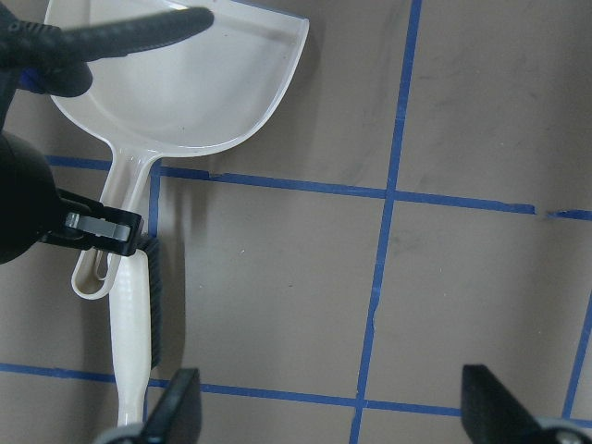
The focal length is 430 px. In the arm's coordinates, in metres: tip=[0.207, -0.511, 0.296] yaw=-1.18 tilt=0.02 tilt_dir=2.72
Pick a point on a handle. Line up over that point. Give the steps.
Handle: pixel (130, 291)
Where the gripper would land: (313, 247)
Error right in the picture ~ -0.176 m
Error up in the picture ~ -0.031 m
Picture right, in the arm's axes = (cos(yaw), sin(yaw)) = (cos(-1.18), sin(-1.18)) = (0.381, -0.925)
Picture up, in the arm's axes = (-sin(yaw), cos(yaw)) = (0.925, 0.381)
Move = error right * picture right + error up * picture up = -0.176 * (0.381, -0.925) + (-0.031) * (0.925, 0.381) = (-0.096, 0.151) m
Goal = tip + move = (0.207, -0.511) + (-0.096, 0.151) = (0.111, -0.360) m
Distance to move = sqrt((-0.096)**2 + 0.151**2) = 0.179 m
Already lined up (within 0.02 m)? 0.179 >= 0.02, so no
